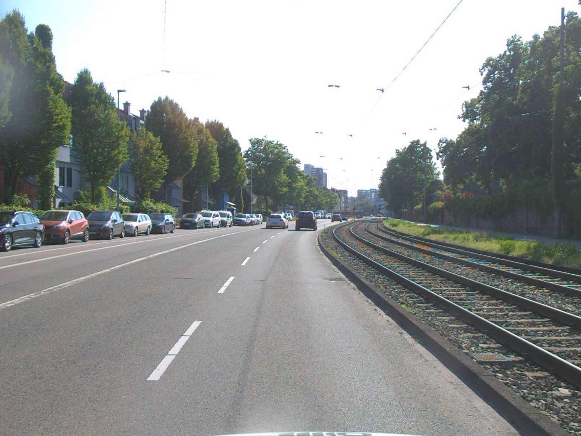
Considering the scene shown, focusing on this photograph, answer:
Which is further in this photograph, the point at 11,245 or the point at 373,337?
the point at 11,245

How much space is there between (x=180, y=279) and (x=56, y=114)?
2193cm

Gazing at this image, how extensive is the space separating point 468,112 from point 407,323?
6421 cm

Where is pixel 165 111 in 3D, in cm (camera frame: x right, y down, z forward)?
(-1307, -1055, 6103)

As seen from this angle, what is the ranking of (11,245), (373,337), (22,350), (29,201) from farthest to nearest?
(29,201)
(11,245)
(373,337)
(22,350)

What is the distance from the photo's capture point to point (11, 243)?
22.5 meters

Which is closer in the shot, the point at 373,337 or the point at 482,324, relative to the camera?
the point at 373,337

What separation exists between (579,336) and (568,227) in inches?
1062

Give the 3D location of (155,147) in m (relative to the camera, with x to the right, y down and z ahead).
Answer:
(-12.59, -6.25, 54.82)

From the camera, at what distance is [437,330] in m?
7.35

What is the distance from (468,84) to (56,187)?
29.6 meters

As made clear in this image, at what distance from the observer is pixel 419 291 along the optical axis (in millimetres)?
11794

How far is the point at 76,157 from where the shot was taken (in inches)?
1674

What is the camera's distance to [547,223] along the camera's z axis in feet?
119

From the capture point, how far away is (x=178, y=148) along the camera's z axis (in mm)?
60413

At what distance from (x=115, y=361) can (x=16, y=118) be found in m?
31.2

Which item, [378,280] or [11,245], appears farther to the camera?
[11,245]

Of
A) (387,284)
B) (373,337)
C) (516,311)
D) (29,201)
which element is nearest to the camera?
(373,337)

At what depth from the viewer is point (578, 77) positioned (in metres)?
36.2

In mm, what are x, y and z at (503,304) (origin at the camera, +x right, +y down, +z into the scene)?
(3793, 1471, 10434)

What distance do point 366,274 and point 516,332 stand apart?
6.60 m

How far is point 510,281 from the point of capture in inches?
538

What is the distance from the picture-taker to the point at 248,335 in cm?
733
